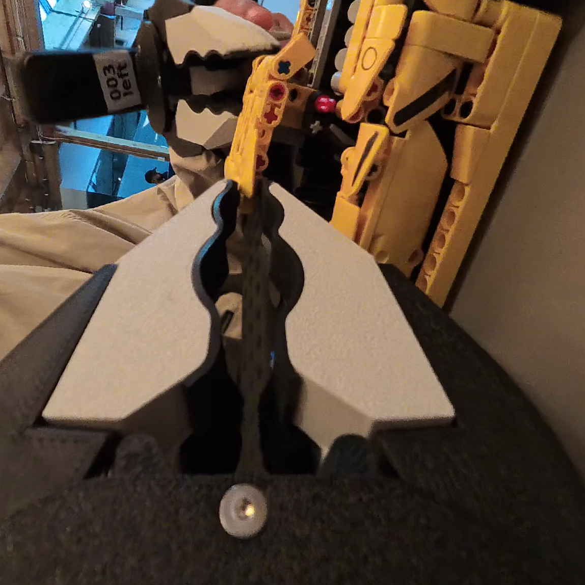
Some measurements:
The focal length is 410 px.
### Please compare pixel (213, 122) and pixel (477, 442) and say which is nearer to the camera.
pixel (477, 442)

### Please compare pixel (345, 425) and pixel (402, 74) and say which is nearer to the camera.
pixel (345, 425)

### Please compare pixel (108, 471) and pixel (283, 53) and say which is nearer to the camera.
pixel (108, 471)

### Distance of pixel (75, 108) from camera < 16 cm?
no

